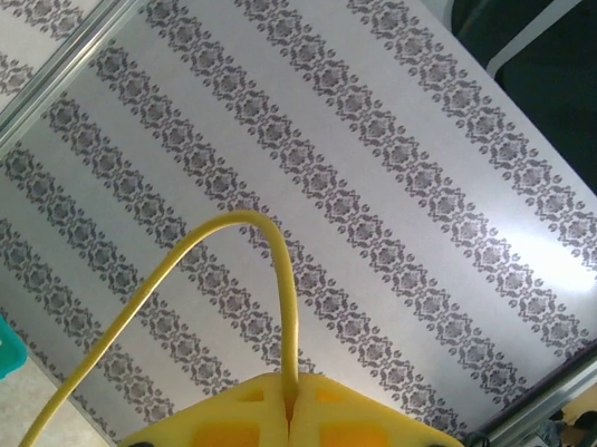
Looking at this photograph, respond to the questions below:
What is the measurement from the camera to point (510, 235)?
2.502 ft

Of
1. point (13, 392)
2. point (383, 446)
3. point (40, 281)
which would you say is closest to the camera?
point (383, 446)

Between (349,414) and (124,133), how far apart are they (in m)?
0.831

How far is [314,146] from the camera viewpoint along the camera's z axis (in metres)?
0.779

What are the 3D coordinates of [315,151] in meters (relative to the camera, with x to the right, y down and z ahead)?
(0.029, -0.127, 0.780)

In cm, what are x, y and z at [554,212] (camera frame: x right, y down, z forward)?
(43.3, -1.9, 75.3)

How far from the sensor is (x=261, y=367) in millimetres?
817

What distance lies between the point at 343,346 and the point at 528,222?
388mm

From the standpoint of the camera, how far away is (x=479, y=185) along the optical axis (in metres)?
0.760

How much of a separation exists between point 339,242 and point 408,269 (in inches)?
5.15

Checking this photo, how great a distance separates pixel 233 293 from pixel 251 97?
1.172 feet

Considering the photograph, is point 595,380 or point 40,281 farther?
point 40,281

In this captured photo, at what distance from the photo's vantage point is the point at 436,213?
2.525 ft

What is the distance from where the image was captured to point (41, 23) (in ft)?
2.317

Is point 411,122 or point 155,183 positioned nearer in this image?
point 411,122

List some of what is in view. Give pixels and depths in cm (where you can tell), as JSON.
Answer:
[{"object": "patterned wall", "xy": [404, 191], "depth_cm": 77.1}, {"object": "yellow cable", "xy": [248, 214]}]

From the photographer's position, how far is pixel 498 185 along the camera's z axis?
2.484 feet

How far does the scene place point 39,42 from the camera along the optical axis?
0.734m
